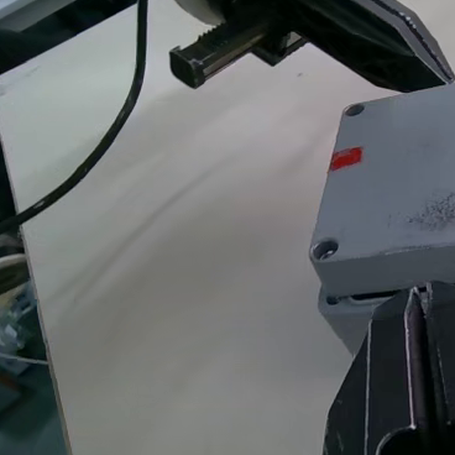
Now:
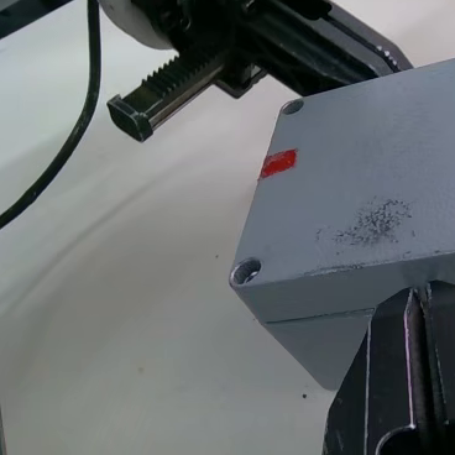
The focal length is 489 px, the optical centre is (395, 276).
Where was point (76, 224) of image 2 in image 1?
[147, 191]
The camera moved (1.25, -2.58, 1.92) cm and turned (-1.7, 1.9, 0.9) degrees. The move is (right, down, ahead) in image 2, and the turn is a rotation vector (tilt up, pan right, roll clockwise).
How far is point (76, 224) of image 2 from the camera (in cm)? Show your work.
Match in image 1: (147, 191)
Lens distortion: too large to triangulate
Estimated depth ≈ 23.3 cm
